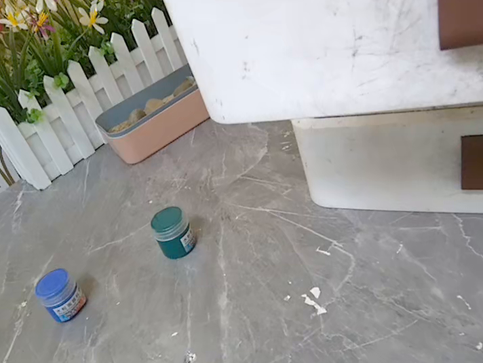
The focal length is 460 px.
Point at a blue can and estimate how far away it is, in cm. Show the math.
Location: (61, 295)
Edges: (44, 276), (76, 314)
Apparent size = √((76 − 44)² + (314 − 276)²) = 50 px
Physical size ≈ 4.1 cm
Distance from the camera = focal length × physical size / apparent size = 460 × 4.1 / 50 = 37.7 cm
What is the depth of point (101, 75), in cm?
61.3
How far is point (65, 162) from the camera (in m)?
0.61
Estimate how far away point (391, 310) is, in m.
0.30
